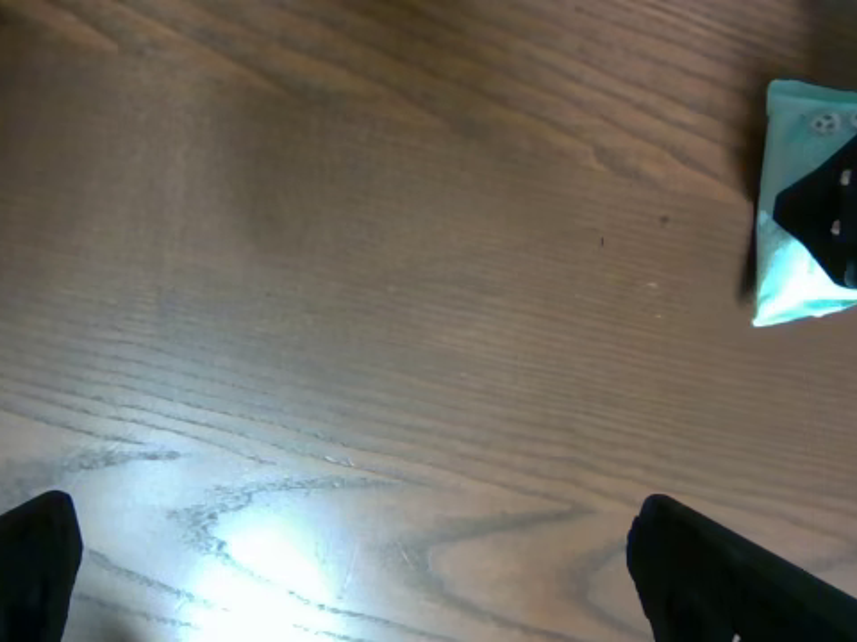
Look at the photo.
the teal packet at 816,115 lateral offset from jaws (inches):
9.5 right
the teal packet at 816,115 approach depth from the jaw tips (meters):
0.243
